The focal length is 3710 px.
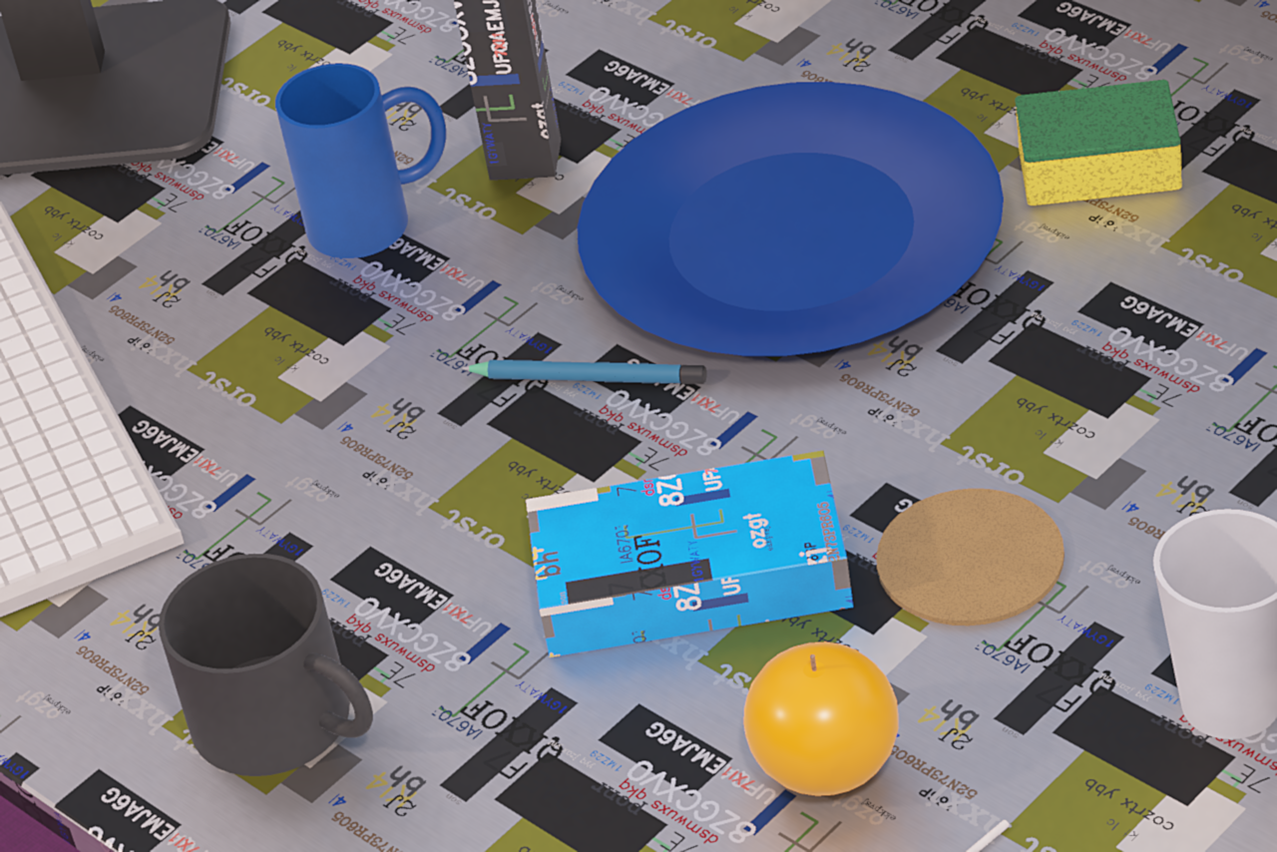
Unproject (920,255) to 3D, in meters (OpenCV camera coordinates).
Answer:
(0.171, -0.103, 2.254)

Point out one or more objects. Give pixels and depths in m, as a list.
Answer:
- plate [790, 218]: 2.302 m
- coaster [970, 557]: 2.065 m

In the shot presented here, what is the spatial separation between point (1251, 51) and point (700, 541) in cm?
56.9

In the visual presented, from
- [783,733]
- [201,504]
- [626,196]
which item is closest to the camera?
[783,733]

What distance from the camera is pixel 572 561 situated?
205.2cm

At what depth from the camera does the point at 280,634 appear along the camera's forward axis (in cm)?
206.5

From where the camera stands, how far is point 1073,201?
7.497 feet

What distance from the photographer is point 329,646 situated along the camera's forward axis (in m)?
2.004

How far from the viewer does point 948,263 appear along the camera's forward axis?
223.7cm

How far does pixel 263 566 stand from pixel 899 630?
0.350 meters

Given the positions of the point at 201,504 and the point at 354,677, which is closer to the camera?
the point at 354,677

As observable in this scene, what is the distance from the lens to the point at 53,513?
7.117ft

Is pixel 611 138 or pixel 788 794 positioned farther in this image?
pixel 611 138

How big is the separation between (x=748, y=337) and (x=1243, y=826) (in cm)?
47.0

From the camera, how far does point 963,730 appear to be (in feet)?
6.482

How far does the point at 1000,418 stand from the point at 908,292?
0.379 ft

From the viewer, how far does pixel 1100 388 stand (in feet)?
7.081

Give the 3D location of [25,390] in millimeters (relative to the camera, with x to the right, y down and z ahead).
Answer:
(-372, -22, 2254)
